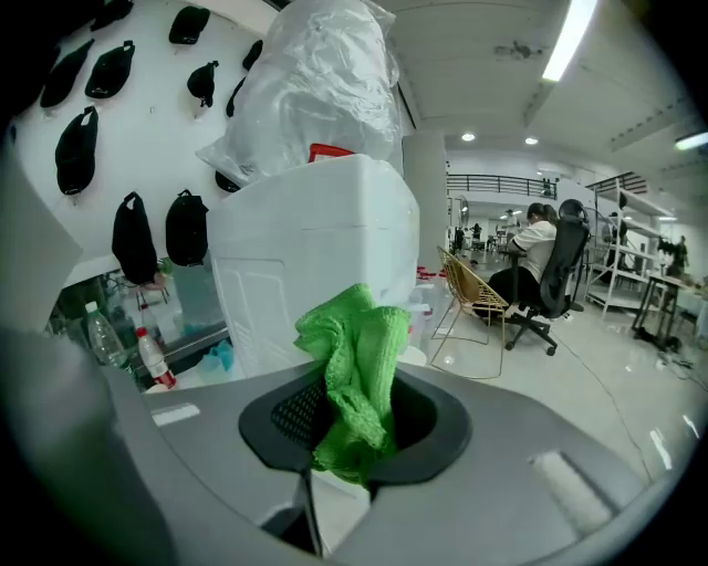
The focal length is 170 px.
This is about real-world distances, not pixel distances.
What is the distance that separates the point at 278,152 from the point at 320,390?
24.3 centimetres

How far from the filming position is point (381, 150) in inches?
8.67

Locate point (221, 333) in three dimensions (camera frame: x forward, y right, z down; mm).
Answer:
(564, -554, 223)

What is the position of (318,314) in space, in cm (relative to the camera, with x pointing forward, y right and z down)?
(11.0, -2.6, 2.4)

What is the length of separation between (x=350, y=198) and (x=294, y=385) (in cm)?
10.6

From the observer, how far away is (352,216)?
0.097m

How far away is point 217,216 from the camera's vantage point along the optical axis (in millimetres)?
176

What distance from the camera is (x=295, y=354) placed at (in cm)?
16.3

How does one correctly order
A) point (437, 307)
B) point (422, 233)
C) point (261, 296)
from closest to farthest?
point (261, 296) < point (437, 307) < point (422, 233)

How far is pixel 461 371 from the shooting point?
0.848 meters

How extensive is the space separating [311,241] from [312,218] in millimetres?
16

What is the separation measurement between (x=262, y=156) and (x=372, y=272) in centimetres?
21.1

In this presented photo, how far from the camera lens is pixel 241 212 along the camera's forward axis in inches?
5.78

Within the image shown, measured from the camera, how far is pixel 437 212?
4.689ft

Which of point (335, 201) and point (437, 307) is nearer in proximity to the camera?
point (335, 201)

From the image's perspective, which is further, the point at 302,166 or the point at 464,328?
the point at 464,328

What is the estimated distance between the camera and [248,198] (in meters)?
0.137

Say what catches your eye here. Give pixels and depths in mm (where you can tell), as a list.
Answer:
- cloth (354, 371)
- dispenser (315, 261): 118 mm
